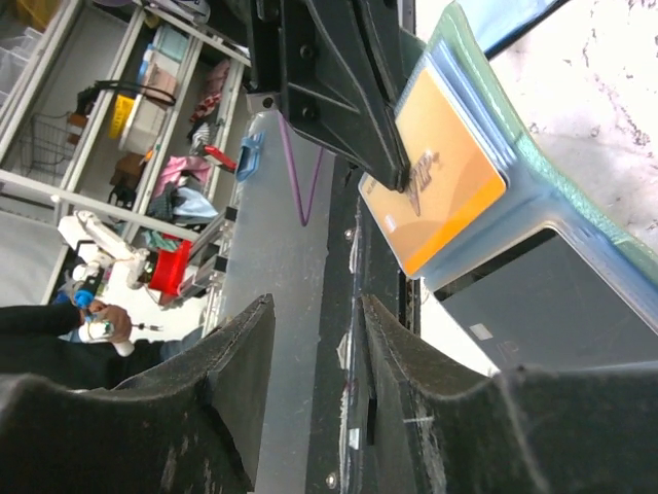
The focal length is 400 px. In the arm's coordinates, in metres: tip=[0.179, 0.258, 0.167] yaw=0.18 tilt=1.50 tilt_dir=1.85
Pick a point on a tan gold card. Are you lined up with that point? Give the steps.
Tan gold card: at (455, 182)
Where the gripper would land, going straight down: (548, 372)
Gap right in the picture: about 0.050 m (measured in the arm's xy plane; from this camera angle, the point appears left of the landing spot)
Gap up in the picture: about 0.037 m
Picture right, in the arm's axes = (cos(yaw), sin(yaw)) = (cos(0.18), sin(0.18)) = (0.984, 0.179)
Picture up, in the arm's axes = (-sin(yaw), cos(yaw)) = (-0.179, 0.984)
Move = gap right * picture right + gap up * picture up = 0.050 * (0.984, 0.179) + 0.037 * (-0.179, 0.984) = (0.043, 0.045) m
Target = tip + move = (0.179, 0.258) + (0.043, 0.045) = (0.222, 0.303) m
Length of the move = sqrt(0.043^2 + 0.045^2) = 0.062 m
Lined up (within 0.02 m)? 0.062 >= 0.02, so no
